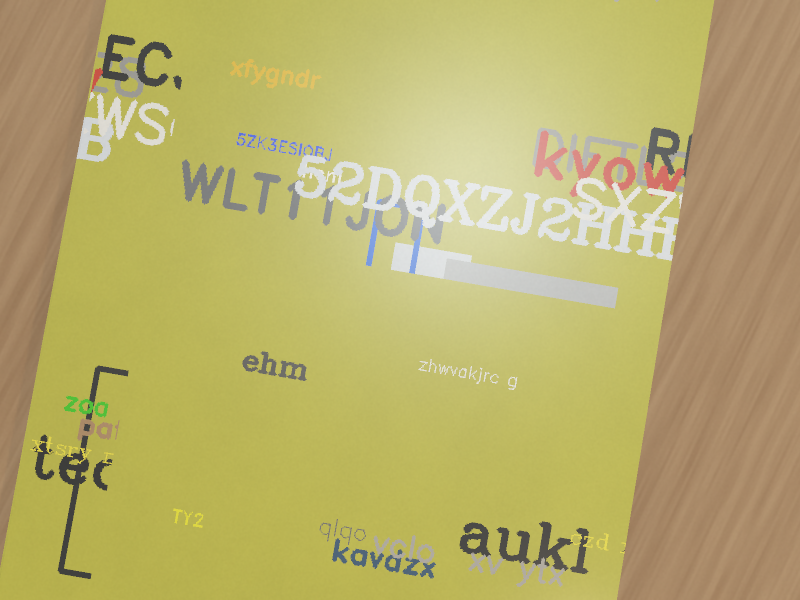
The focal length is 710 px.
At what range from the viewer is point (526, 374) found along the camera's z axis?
19.0 centimetres

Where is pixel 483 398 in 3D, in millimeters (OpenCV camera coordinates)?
(22, 27, 190)

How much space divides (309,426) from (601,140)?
111 mm

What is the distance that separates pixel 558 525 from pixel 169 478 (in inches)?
4.14

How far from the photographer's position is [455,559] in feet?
0.620

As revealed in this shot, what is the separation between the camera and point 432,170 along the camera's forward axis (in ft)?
0.630

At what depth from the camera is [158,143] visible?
19.2cm

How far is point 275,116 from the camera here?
19.2cm

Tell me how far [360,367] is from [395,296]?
0.84 inches

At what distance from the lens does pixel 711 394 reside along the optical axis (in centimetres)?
21.1

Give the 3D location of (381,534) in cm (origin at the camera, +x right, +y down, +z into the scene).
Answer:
(-0.5, 6.3, 18.9)

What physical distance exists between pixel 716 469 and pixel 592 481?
0.047 meters

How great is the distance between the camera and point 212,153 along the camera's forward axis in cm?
19.2

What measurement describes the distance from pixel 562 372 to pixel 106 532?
130mm

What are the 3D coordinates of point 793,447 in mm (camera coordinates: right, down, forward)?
(117, 44, 210)

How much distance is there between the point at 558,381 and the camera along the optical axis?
19.0cm

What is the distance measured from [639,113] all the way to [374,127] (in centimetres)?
7.2

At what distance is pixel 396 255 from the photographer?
0.628 ft
